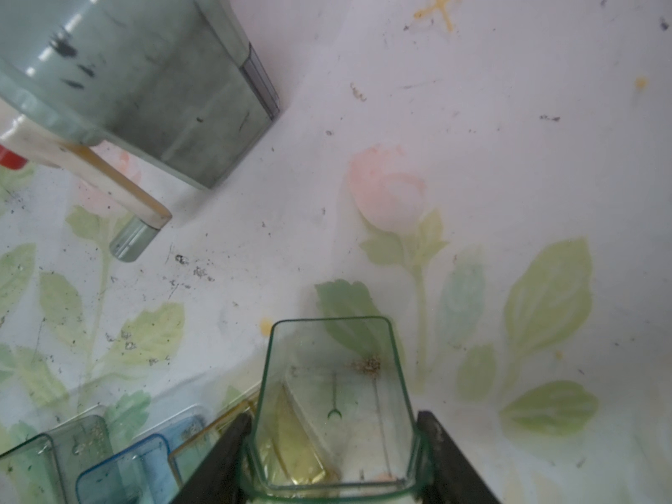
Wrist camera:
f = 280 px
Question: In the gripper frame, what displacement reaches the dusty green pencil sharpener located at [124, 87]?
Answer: 6.4 centimeters left, then 9.4 centimeters up, then 3.5 centimeters forward

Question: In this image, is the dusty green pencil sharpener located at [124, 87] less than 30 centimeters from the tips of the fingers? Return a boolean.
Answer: True

